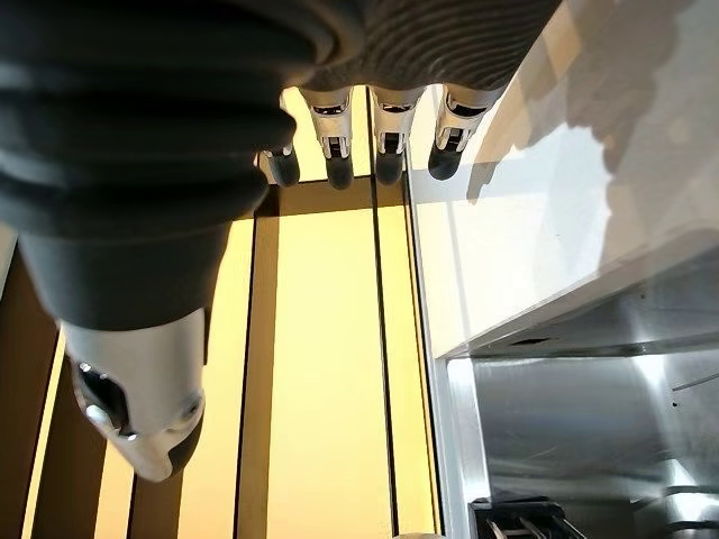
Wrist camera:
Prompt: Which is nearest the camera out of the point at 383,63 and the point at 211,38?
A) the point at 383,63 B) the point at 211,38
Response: B) the point at 211,38

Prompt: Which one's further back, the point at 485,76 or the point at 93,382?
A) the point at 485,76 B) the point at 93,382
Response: A) the point at 485,76

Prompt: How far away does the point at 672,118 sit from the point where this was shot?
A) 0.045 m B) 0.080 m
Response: B) 0.080 m

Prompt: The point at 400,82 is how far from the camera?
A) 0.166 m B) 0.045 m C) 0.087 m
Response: C) 0.087 m

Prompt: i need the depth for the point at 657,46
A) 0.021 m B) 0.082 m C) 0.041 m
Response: B) 0.082 m

